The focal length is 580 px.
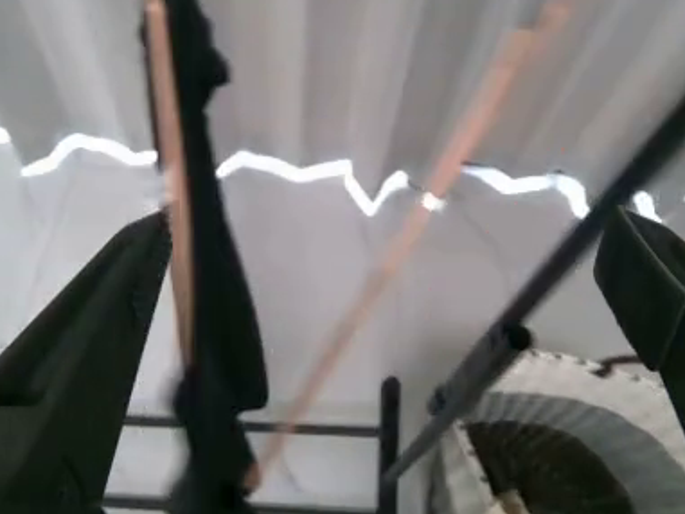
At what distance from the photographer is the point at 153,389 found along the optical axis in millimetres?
1161

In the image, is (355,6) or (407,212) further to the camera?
(407,212)

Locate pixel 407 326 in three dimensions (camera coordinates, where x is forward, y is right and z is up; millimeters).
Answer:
(1296, 143, -150)

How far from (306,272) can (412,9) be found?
0.600m

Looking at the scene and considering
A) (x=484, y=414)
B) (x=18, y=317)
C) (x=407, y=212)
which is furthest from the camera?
(x=407, y=212)

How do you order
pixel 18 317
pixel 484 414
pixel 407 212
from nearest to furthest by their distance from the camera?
pixel 484 414
pixel 18 317
pixel 407 212

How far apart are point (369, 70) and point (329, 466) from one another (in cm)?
77.3

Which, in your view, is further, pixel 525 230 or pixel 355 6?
pixel 525 230

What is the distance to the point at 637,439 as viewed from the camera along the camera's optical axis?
919mm

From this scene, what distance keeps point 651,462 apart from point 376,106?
816 millimetres

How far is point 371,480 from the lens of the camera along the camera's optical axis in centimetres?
114.0

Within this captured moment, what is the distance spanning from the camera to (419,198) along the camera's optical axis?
4.736 feet

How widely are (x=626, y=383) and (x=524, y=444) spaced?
28.9 centimetres

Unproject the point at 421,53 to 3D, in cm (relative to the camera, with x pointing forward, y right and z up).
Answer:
(109.2, 14.9, 38.6)

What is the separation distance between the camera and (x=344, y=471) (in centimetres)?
114.1

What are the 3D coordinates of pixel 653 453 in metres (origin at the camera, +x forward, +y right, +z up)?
(0.908, 0.481, -0.304)

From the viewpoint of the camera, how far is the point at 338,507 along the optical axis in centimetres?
112.1

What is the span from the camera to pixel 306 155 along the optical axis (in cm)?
139.6

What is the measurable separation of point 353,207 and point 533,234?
45.1cm

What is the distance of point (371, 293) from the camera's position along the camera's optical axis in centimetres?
132.0

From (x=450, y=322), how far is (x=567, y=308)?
0.982 ft

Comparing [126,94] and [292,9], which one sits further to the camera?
[126,94]

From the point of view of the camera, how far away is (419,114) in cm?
124.0
